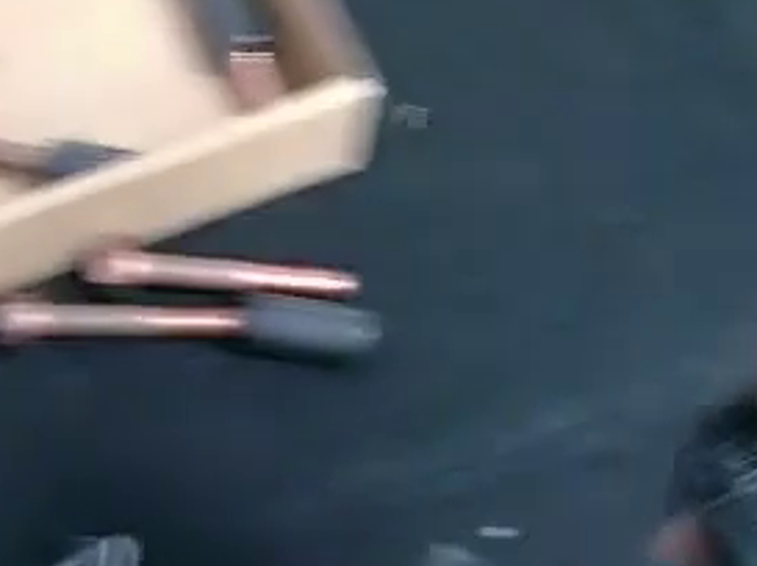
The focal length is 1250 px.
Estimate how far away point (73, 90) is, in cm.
39.1
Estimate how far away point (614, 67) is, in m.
0.405
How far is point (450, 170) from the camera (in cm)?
38.8
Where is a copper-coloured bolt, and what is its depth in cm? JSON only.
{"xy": [115, 267], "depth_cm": 35.7}
